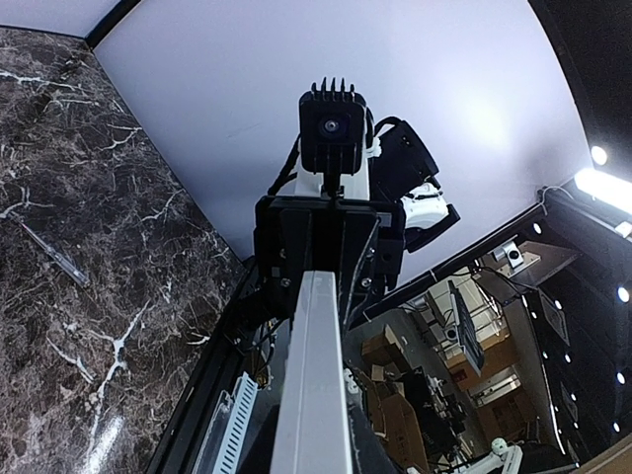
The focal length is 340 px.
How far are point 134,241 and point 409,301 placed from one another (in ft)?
2.137

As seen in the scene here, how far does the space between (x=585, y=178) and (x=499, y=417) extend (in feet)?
19.041

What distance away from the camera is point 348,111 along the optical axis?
6.83 inches

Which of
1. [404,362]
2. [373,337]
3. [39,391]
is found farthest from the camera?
[373,337]

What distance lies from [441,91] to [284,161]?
1.282ft

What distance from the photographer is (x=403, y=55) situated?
646mm

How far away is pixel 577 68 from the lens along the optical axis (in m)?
1.637

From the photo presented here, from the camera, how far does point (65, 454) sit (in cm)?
22.2

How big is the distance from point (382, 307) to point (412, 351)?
350.4 cm

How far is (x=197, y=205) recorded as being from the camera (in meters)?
0.751

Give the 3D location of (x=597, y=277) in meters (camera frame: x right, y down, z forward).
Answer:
(3.574, 0.489, 3.088)

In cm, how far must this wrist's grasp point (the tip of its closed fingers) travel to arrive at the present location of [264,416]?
51.0

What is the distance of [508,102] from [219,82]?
669mm

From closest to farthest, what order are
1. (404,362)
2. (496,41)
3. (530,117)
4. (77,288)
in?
(77,288) → (496,41) → (530,117) → (404,362)

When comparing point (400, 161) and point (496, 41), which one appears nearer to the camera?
point (400, 161)

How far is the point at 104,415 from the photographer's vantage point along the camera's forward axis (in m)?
0.290

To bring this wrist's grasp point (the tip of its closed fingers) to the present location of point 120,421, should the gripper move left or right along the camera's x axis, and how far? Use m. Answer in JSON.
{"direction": "left", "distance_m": 0.213}

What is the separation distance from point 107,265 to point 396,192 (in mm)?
386

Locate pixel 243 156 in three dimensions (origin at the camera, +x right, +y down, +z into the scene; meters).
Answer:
(-0.148, -0.188, 0.757)

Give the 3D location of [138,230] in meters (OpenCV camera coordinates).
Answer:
(-0.279, -0.013, 0.513)

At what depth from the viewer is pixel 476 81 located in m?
0.645

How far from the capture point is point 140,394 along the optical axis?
0.350 m

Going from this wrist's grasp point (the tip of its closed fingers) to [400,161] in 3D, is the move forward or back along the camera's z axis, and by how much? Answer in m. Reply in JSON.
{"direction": "forward", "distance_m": 0.177}

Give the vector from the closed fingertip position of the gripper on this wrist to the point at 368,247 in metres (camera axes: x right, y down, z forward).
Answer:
(0.032, -0.049, 0.095)

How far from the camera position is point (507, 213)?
743 millimetres

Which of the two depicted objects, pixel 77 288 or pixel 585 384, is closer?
pixel 77 288

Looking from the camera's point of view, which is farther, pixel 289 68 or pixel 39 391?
pixel 289 68
